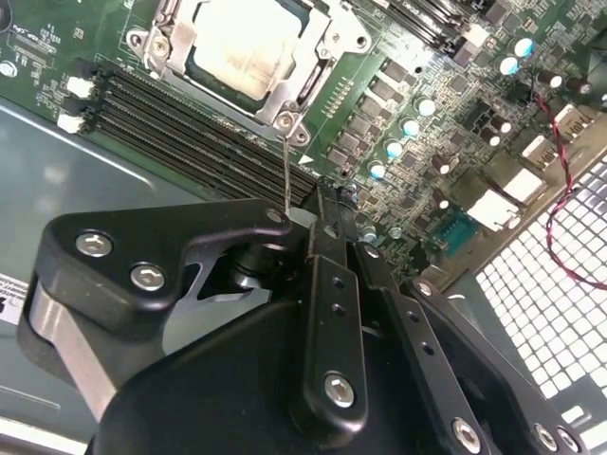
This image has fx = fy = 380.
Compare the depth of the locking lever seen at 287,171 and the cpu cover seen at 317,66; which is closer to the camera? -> cpu cover
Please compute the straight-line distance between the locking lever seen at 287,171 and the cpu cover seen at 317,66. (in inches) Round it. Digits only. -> 2
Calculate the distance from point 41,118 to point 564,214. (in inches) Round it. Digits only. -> 11
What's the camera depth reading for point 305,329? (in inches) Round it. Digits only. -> 3
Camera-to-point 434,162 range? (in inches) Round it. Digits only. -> 8
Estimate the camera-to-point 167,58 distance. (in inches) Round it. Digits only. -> 7
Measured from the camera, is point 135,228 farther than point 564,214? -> nope
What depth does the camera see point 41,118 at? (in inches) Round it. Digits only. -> 8
